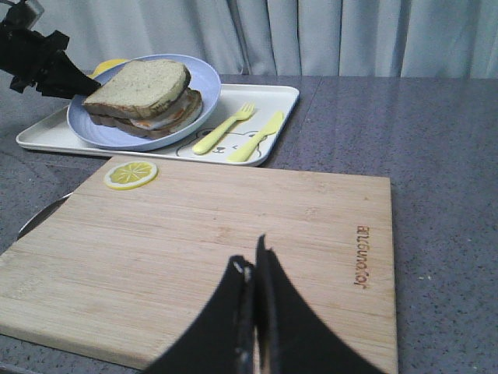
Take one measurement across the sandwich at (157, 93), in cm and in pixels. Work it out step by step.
True size ≈ 14.7 cm
Edges: (99, 124), (190, 77)
Size in pixels = √((190 − 99)² + (124 − 77)²) = 102 px
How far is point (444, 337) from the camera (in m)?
0.261
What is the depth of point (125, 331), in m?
0.265
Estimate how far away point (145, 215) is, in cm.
37.4
